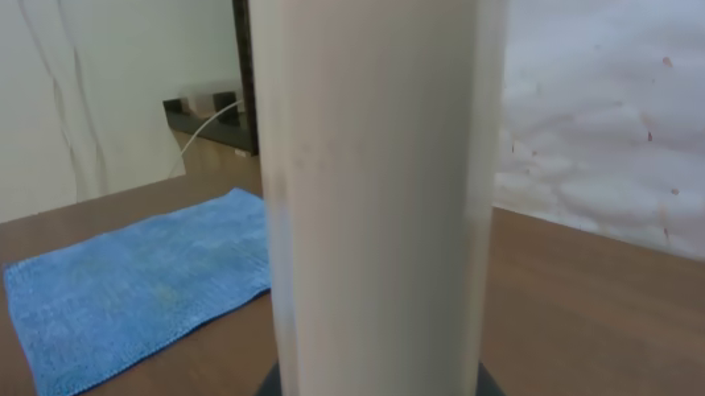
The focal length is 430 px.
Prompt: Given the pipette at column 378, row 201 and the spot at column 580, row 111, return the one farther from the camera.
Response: spot at column 580, row 111

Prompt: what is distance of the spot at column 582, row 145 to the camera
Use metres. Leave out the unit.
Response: 0.46

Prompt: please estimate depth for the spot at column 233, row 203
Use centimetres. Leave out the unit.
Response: 65

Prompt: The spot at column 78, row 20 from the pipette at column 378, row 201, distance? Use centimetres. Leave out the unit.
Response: 162

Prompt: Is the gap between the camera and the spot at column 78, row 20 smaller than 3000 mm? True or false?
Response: True.

